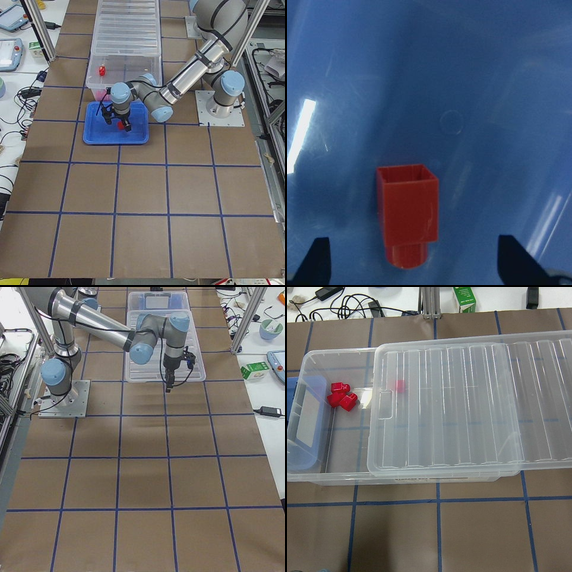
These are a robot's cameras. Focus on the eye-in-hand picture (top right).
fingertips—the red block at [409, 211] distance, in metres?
0.02

